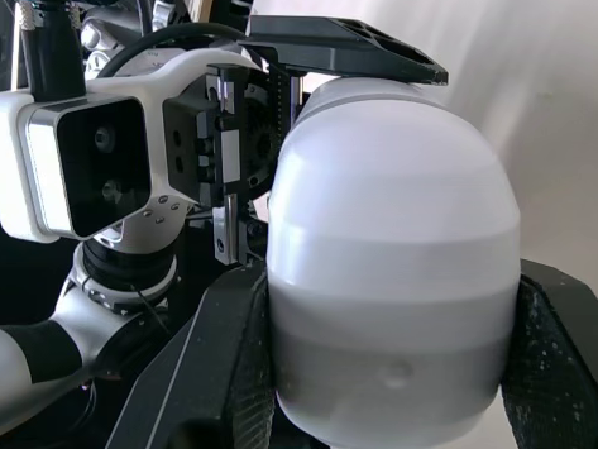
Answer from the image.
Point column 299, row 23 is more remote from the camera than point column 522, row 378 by 66 millimeters.
